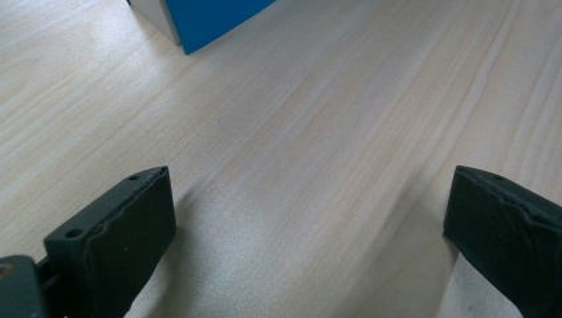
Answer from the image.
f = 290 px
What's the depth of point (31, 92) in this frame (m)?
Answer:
approximately 0.125 metres
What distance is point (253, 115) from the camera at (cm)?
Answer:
approximately 12.0 centimetres
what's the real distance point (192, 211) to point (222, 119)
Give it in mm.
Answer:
approximately 40 millimetres
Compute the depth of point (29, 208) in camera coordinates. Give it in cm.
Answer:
approximately 10.1 centimetres
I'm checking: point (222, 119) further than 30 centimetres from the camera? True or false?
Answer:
false
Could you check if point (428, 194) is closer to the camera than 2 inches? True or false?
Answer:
false
